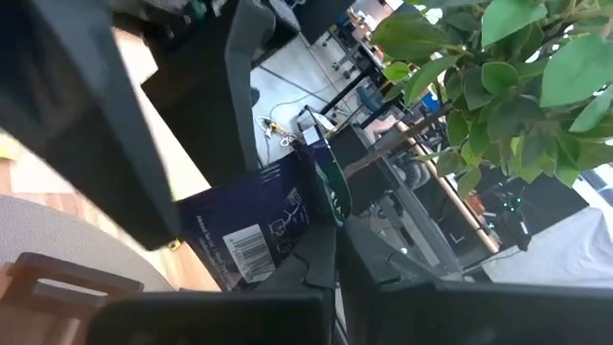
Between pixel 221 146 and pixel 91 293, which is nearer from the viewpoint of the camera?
pixel 221 146

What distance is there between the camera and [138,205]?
7.4 centimetres

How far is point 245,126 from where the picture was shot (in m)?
0.11

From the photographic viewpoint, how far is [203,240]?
0.326 ft

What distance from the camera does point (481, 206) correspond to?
312.4cm

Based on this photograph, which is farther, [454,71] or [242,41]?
[454,71]

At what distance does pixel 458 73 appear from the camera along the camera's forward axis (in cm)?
20.4

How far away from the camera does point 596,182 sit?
328.5 centimetres

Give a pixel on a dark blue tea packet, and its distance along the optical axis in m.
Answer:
(251,230), 0.101 m

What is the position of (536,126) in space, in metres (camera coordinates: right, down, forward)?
(0.143, -0.029, 0.189)

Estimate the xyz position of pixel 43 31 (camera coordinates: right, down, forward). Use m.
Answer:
(-0.052, -0.029, 0.062)

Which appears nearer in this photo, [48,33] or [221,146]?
[48,33]

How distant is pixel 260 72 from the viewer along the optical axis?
3.36 meters

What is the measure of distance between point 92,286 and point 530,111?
0.943 feet

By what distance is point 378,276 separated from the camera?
0.211 ft

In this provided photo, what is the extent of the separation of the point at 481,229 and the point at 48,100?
10.475 ft

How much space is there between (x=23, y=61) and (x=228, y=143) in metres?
0.06

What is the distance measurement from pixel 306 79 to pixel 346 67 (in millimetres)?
1320
